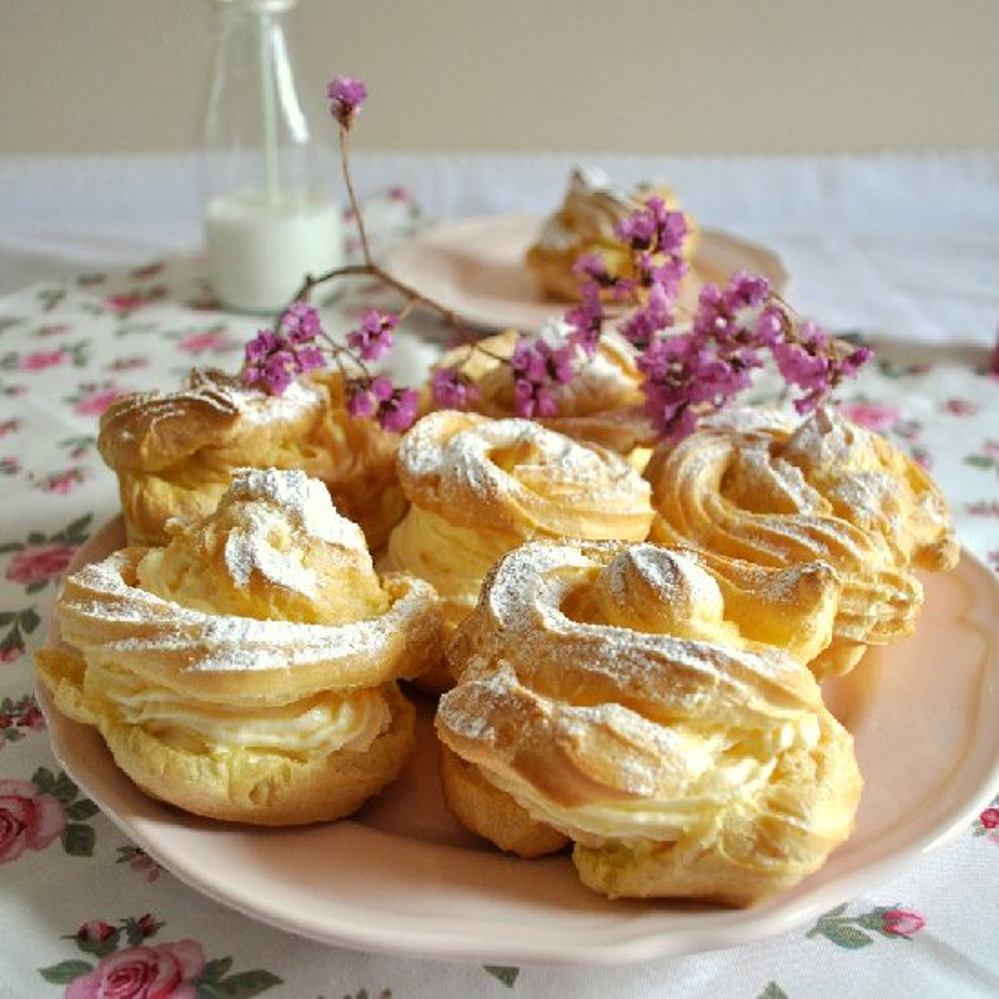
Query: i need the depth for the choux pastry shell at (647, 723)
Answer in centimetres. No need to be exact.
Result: I'd say 35 centimetres.
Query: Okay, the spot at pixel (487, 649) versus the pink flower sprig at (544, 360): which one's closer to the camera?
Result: That would be the spot at pixel (487, 649).
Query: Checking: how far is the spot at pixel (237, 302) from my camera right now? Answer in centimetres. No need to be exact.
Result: I'd say 72 centimetres.
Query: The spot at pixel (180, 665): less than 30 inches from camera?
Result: yes
